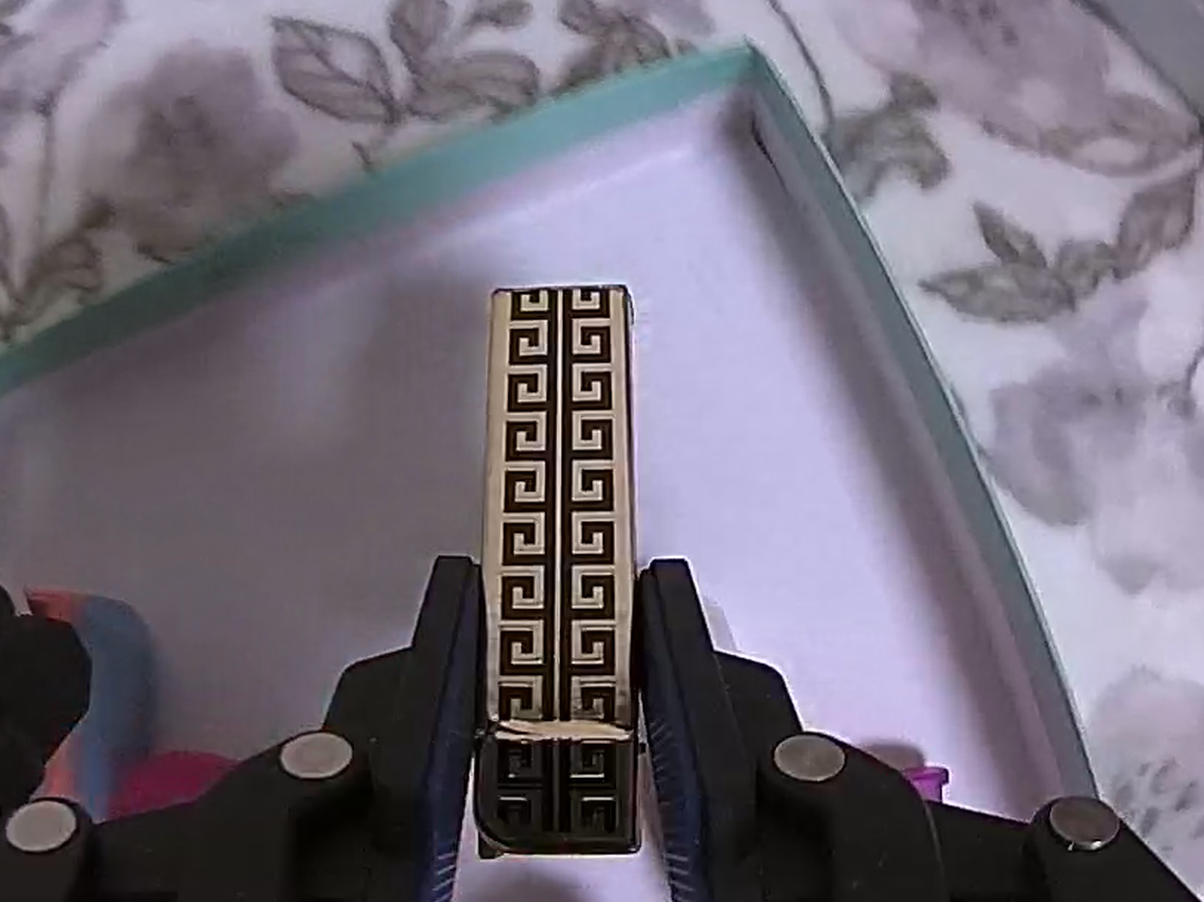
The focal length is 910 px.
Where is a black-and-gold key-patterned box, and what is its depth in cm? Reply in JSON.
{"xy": [553, 754], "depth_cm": 10.6}
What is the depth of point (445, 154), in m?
0.18
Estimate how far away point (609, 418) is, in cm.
12.3
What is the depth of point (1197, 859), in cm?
13.2
